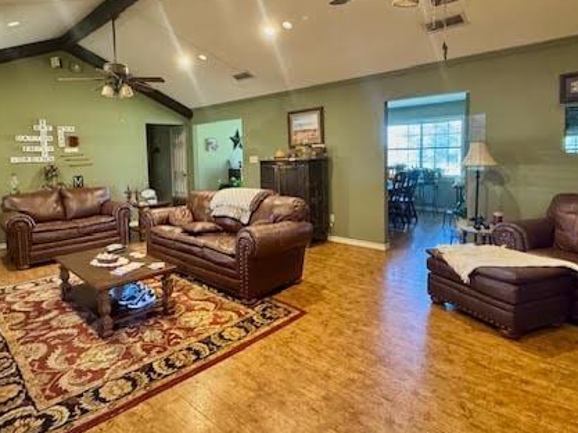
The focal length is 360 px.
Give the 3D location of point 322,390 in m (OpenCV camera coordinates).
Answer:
(0.18, 1.00, 2.25)

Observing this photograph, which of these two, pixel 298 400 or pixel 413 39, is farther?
pixel 413 39

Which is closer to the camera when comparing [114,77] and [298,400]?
[298,400]

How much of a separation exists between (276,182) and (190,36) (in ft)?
8.30

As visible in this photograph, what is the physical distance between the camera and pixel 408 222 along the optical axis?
702cm

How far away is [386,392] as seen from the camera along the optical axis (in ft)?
7.40

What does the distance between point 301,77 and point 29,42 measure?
444cm

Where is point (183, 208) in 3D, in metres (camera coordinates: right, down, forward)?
(-1.49, -0.13, 4.90)

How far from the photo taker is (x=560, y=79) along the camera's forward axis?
3.83 meters

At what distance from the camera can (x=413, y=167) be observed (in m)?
8.45

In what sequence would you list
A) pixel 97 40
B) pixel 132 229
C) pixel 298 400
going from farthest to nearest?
1. pixel 132 229
2. pixel 97 40
3. pixel 298 400

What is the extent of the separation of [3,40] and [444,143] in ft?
27.4

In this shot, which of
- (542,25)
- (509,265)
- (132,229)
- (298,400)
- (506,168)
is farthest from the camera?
(132,229)

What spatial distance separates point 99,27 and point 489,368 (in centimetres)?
576

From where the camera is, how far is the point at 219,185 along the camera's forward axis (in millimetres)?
8907

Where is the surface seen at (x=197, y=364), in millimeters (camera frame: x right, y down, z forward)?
(-623, 965, 2455)

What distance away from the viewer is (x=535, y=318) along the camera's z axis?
2.90m

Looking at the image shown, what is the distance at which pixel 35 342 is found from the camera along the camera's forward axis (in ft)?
8.82

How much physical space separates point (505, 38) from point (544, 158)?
1.36 metres

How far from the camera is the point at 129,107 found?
6.85 meters

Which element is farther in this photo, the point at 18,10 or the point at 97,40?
the point at 97,40

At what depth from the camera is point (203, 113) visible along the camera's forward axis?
7.63 meters

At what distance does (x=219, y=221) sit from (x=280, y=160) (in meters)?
1.64
